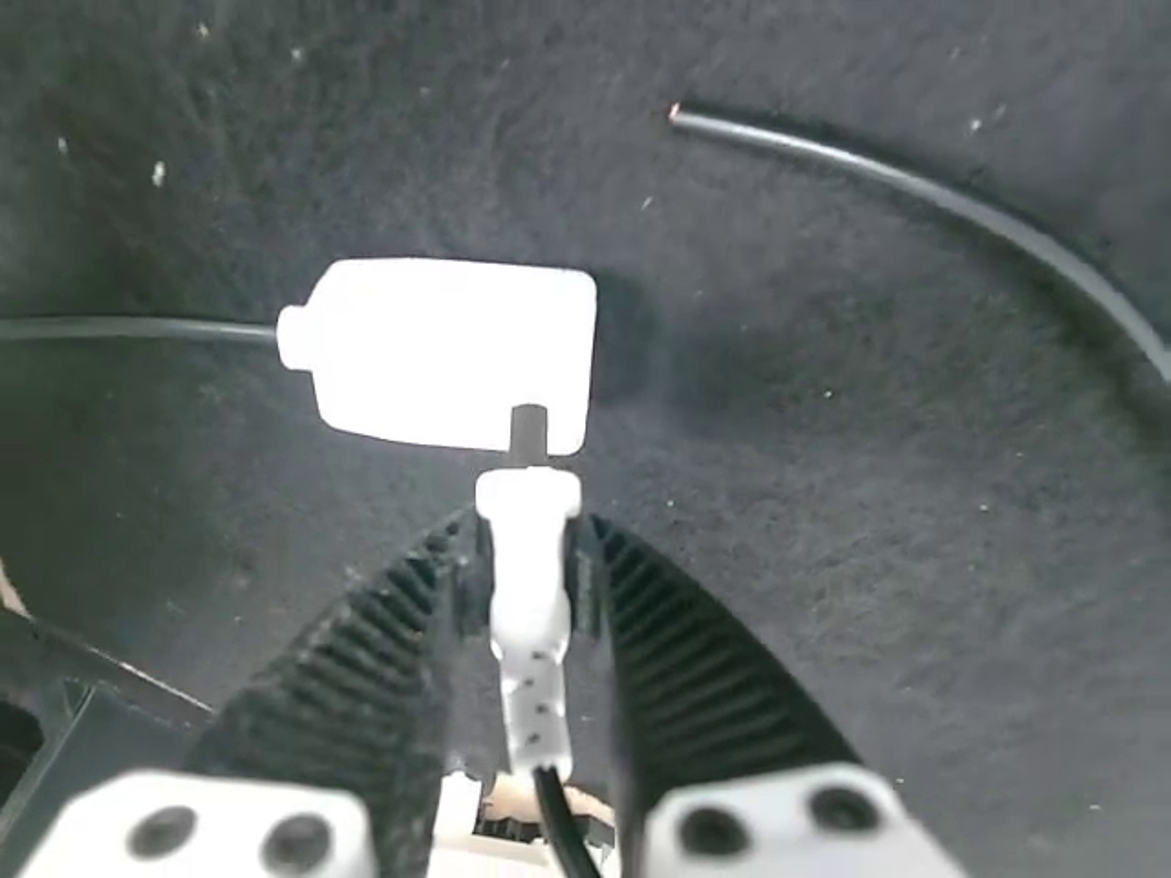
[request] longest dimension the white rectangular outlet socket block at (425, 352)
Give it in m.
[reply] roughly 0.050 m
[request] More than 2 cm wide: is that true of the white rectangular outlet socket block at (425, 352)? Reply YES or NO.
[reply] YES
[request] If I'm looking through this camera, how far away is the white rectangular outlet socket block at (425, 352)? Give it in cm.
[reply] roughly 13.2 cm
